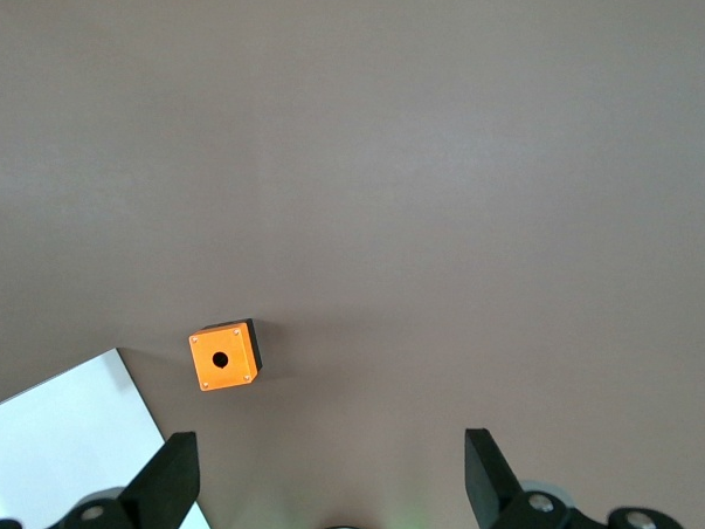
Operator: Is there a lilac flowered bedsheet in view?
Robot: no
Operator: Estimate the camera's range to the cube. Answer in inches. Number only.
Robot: 24.1
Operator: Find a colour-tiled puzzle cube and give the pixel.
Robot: not in the image
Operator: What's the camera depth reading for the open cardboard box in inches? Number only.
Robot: open cardboard box not found
